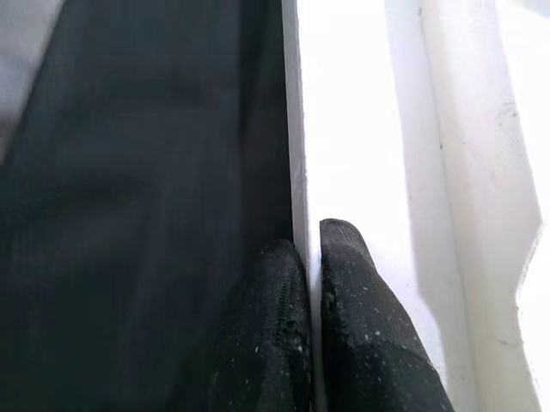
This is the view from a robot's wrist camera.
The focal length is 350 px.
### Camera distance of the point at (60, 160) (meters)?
0.106

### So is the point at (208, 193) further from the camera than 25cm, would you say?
no

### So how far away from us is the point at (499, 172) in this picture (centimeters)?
12.8

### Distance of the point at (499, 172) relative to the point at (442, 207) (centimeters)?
2.5

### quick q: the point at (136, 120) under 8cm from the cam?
no

